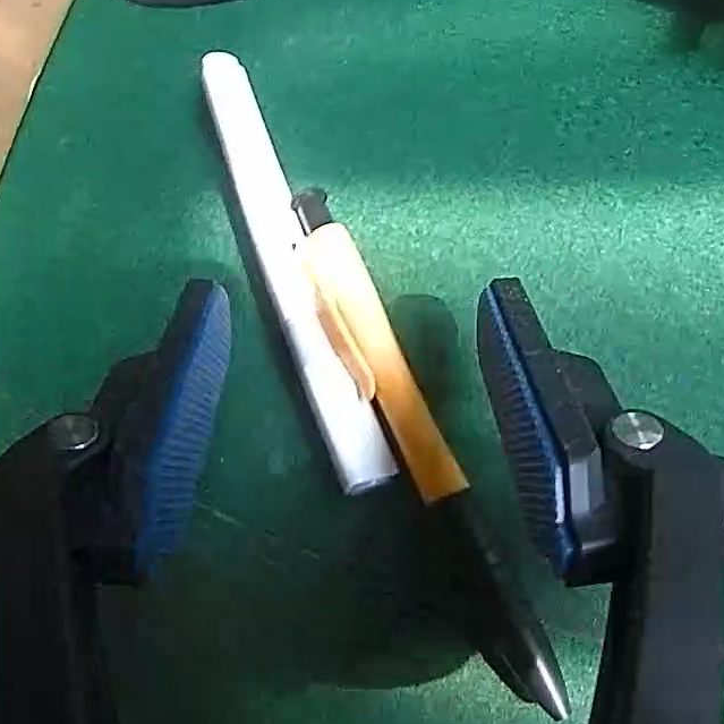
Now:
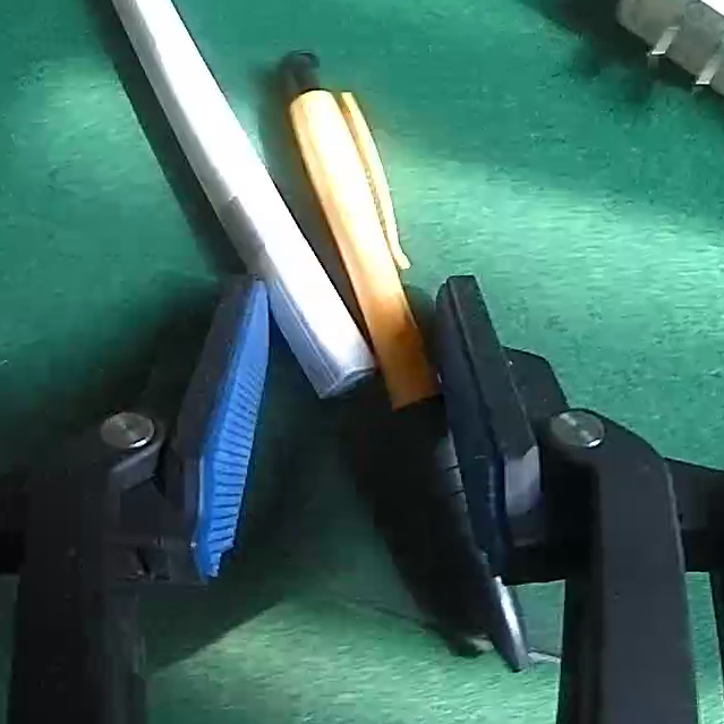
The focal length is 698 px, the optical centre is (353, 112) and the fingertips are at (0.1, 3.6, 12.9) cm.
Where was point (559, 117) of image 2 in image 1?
[662, 107]
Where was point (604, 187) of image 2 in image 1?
[721, 170]
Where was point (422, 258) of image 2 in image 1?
[550, 295]
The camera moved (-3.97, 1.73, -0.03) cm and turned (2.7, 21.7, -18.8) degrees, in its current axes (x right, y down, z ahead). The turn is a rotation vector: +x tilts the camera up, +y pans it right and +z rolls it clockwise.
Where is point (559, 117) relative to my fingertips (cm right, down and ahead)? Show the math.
In image 1: (662, 107)
Lens distortion: noticeable, but triangulation still works here
Without the rotation = (662, 107) rotated by (-2.7, -21.7, 18.8) degrees = (366, 189)
Shift in x = 366 − 559 = -193 px
Pixels from centre = 366 − 353 = 13 px
Depth = (focal length × move right − pixels from centre × move ahead) ÷ shift = (698 × (-3.97) − 13 × (-0.03)) ÷ (-193) = (-2771.06 − (-0.39)) ÷ (-193) = -2770.67 ÷ (-193) = 14.4 cm
Right of the camera ≈ 4.4 cm
Down from the camera ≈ 0.1 cm
From the fingertips = (right, down, depth) − fingertips = (4.4, 0.1, 14.4) − (0.1, 3.6, 12.9) = (4.3, -3.5, 1.5) cm
Is that point where the fingertips would close? no
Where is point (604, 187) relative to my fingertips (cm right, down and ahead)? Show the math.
In image 1: (721, 170)
Lens distortion: too large to triangulate
Depth ≈ 14.4 cm
Right of the camera ≈ 5.5 cm
Down from the camera ≈ 1.6 cm
From the fingertips = (right, down, depth) − fingertips = (5.5, 1.6, 14.4) − (0.1, 3.6, 12.9) = (5.4, -2.0, 1.5) cm
Is that point where the fingertips would close? no
